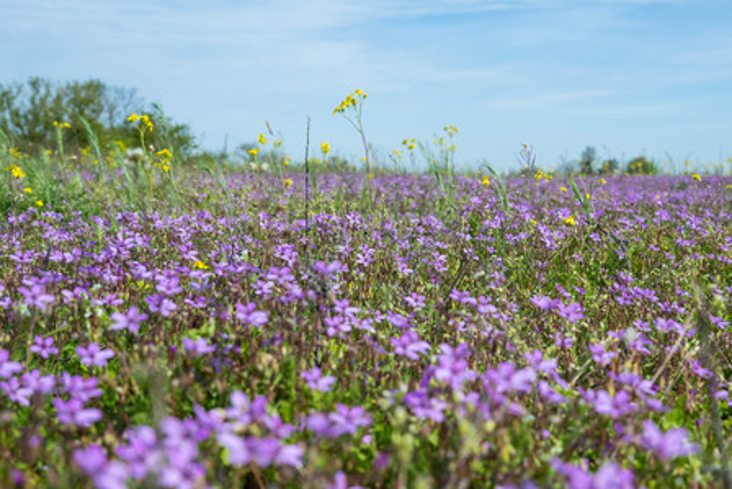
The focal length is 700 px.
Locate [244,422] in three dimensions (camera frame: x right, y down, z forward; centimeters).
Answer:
(-34, 51, 204)

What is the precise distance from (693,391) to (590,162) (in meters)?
18.0

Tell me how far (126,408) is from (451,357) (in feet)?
4.54

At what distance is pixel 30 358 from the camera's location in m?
3.35

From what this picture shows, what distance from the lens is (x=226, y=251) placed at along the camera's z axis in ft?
15.4

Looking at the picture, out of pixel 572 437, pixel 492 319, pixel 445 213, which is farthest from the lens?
pixel 445 213

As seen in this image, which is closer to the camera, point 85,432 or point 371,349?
point 85,432

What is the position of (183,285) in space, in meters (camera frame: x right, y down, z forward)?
(-1.02, 0.24, 4.14)

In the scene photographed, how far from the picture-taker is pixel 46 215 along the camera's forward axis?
261 inches

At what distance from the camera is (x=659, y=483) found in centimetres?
246

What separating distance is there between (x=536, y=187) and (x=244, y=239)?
6817 millimetres

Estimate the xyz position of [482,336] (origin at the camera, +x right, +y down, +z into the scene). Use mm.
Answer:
(589, 461, 3473)

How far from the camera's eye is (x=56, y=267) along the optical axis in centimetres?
461

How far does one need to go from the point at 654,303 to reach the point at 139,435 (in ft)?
11.8

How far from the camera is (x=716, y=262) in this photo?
239 inches

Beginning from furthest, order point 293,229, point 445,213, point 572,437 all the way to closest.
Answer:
point 445,213
point 293,229
point 572,437

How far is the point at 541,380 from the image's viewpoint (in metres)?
2.78

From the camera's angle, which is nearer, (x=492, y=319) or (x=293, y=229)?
(x=492, y=319)

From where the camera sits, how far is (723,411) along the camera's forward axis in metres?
3.42

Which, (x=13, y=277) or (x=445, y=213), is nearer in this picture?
(x=13, y=277)

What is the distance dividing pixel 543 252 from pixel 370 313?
2.45 m

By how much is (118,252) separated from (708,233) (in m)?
5.21

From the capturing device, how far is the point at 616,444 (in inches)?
92.1
